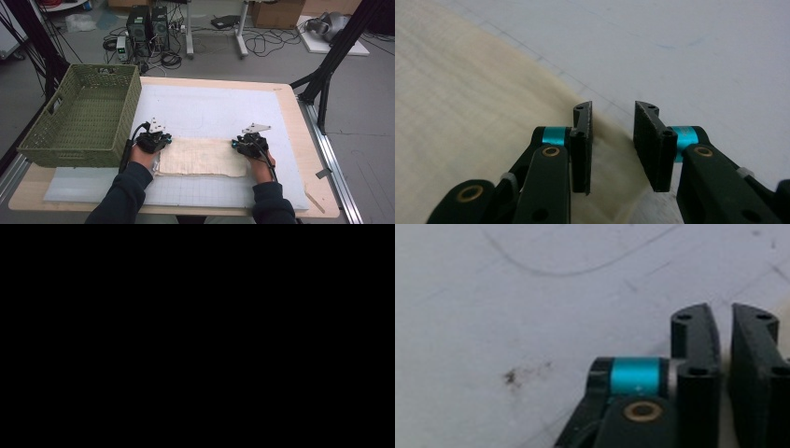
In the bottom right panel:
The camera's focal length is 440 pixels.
(1) Which is closer to the camera if you compare the point at x=519, y=408 and the point at x=520, y=249?
Solution: the point at x=519, y=408
(2) How far is the point at x=700, y=261 from where the picture was taken?
Solution: around 13.3 cm
(3) Could you estimate how far the point at x=639, y=238 is from the camera?
Solution: around 14.2 cm
